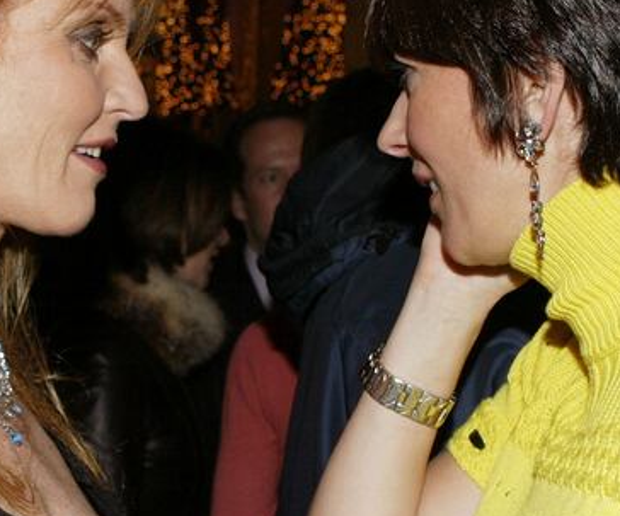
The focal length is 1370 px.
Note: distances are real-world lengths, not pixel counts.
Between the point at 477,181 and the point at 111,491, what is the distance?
635 mm

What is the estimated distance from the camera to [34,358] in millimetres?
1941

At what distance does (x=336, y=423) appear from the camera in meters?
2.08

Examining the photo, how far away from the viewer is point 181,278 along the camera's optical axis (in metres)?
3.42

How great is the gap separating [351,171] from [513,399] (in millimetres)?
721

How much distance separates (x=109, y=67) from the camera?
1.63 metres

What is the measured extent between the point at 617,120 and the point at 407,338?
463 mm

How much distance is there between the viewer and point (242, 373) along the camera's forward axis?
2.97 m

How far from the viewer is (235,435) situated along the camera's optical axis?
116 inches

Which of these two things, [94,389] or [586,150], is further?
[94,389]

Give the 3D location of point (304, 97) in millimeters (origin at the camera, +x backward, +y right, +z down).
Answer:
(-14066, -58, -1620)

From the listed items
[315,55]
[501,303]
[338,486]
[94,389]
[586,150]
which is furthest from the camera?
[315,55]

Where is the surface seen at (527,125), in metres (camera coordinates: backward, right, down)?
(-1.38, 0.22, -0.13)

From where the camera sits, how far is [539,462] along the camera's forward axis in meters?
1.37

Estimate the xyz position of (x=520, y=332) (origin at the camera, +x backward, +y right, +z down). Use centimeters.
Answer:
(-191, 29, 10)

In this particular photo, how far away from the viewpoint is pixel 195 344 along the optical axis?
10.6 feet

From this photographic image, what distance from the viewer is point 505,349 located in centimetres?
191

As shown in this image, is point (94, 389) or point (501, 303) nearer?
point (501, 303)

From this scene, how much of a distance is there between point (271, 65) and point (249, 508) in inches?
477

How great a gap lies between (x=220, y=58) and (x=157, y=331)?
1167cm

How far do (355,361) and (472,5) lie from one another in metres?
0.79

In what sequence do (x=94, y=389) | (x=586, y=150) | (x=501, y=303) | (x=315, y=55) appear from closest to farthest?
1. (x=586, y=150)
2. (x=501, y=303)
3. (x=94, y=389)
4. (x=315, y=55)

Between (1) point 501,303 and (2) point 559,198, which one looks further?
(1) point 501,303
